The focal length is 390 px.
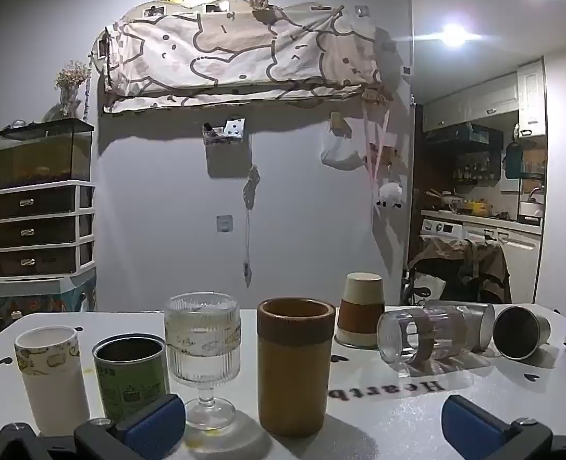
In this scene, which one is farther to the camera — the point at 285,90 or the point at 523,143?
the point at 523,143

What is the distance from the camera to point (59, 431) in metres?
0.289

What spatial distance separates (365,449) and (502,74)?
2.789 metres

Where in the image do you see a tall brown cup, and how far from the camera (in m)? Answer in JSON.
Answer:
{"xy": [294, 366], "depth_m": 0.325}

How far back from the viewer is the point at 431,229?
316.5 centimetres

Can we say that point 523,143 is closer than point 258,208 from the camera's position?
No

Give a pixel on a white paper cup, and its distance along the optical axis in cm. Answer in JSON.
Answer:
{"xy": [51, 386], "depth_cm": 28.0}

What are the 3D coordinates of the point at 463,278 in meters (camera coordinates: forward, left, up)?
(1.401, -0.705, -0.170)

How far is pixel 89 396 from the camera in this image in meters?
0.390

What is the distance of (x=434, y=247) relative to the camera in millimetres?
1382

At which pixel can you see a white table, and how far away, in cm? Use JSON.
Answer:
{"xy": [381, 427], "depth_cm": 34.2}

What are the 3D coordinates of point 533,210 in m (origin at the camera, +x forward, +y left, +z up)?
(2.027, -1.507, 0.186)

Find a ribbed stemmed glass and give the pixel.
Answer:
[204,353]

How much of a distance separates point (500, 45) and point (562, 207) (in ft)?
3.343

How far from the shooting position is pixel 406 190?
1.390 metres

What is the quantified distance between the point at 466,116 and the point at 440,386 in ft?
9.555

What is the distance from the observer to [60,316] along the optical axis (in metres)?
0.678

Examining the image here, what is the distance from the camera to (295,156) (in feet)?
4.402

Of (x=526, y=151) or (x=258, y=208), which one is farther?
(x=526, y=151)

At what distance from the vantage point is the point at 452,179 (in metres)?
3.590

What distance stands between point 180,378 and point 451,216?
297.9cm

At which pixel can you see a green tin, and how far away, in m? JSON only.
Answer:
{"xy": [132, 376], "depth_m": 0.310}
